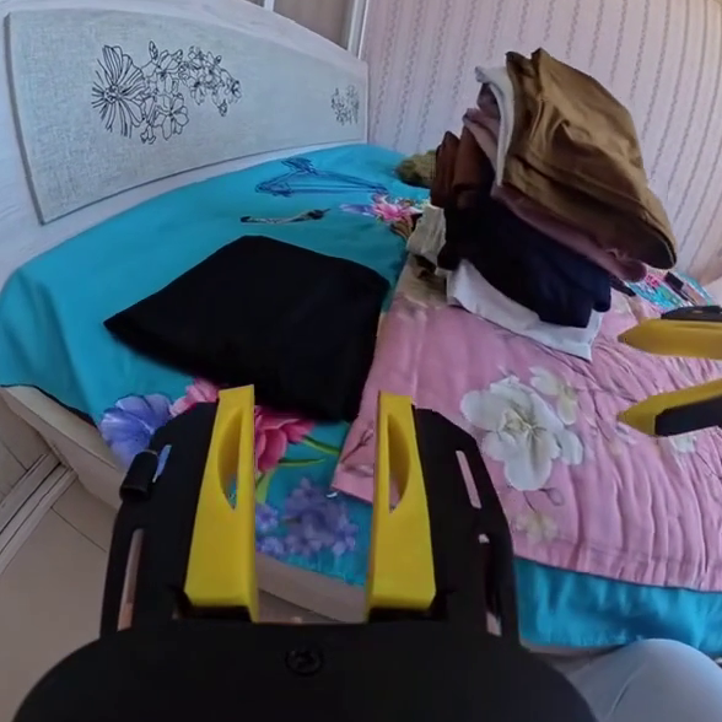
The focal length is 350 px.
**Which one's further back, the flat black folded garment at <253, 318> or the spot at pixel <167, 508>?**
flat black folded garment at <253, 318>

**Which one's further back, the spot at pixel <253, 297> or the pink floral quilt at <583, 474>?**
spot at pixel <253, 297>

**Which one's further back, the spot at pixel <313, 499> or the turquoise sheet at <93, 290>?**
turquoise sheet at <93, 290>

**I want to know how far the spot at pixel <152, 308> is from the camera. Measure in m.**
0.346

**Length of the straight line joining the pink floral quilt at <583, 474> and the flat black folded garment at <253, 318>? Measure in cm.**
39.3

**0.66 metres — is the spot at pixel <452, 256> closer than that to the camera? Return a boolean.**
true

